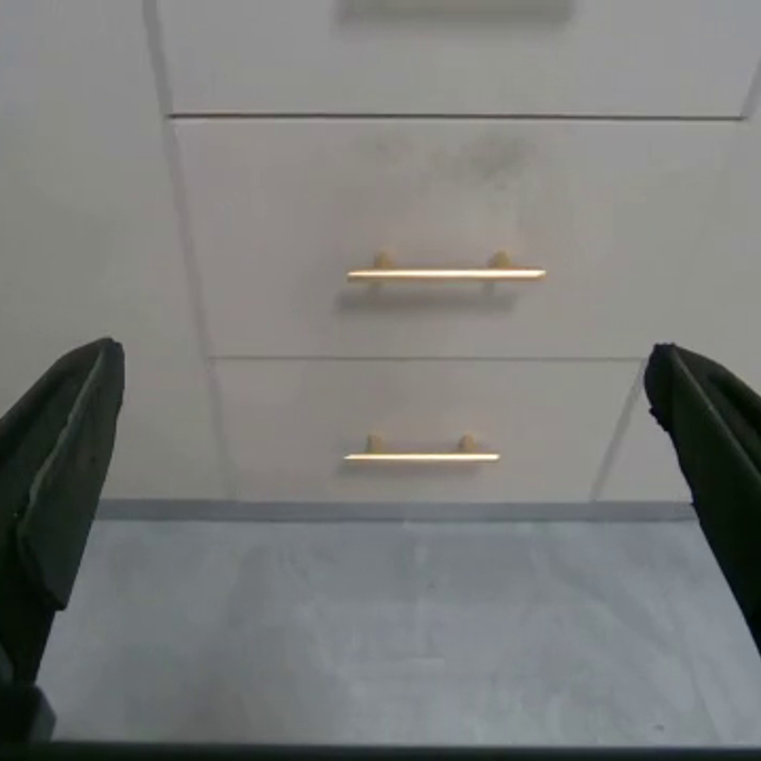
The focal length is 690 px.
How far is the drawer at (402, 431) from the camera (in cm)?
73.1
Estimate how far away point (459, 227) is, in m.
0.56
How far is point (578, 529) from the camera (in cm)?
82.9
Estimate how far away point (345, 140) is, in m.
0.50
